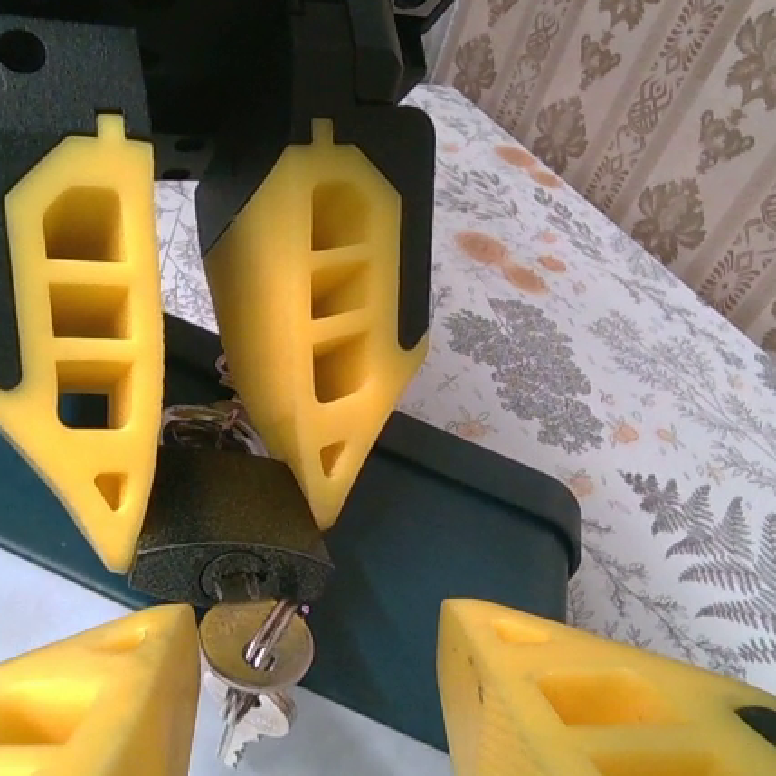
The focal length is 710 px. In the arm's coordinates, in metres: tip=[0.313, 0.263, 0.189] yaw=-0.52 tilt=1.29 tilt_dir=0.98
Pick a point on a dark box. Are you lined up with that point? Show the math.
Dark box: at (451, 503)
Going straight down, the gripper lands at: (299, 678)
Error right in the picture ≈ 0.038 m
Error up in the picture ≈ 0.050 m
Picture right, in the arm's axes = (cos(yaw), sin(yaw)) = (cos(-0.52), sin(-0.52)) = (0.868, -0.497)
Picture up, in the arm's axes = (-sin(yaw), cos(yaw)) = (0.497, 0.868)
Move = error right × picture right + error up × picture up = 0.038 × (0.868, -0.497) + 0.050 × (0.497, 0.868) = (0.058, 0.025) m
Target = tip + move = (0.313, 0.263) + (0.058, 0.025) = (0.371, 0.288) m
Distance to move = √(0.058² + 0.025²) = 0.063 m
Lined up (within 0.02 m)? 0.063 ≥ 0.02, so no
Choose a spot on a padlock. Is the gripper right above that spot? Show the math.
Padlock: at (230, 545)
Going straight down, the gripper lands at: (299, 678)
Error right in the picture ≈ -0.012 m
Error up in the picture ≈ 0.015 m
Picture right, in the arm's axes = (cos(yaw), sin(yaw)) = (cos(-0.52), sin(-0.52)) = (0.868, -0.497)
Picture up, in the arm's axes = (-sin(yaw), cos(yaw)) = (0.497, 0.868)
Move = error right × picture right + error up × picture up = -0.012 × (0.868, -0.497) + 0.015 × (0.497, 0.868) = (-0.003, 0.019) m
Target = tip + move = (0.313, 0.263) + (-0.003, 0.019) = (0.310, 0.282) m
Distance to move = √((-0.003)² + 0.019²) = 0.019 m
Lined up (within 0.02 m)? 0.019 < 0.02, so yes
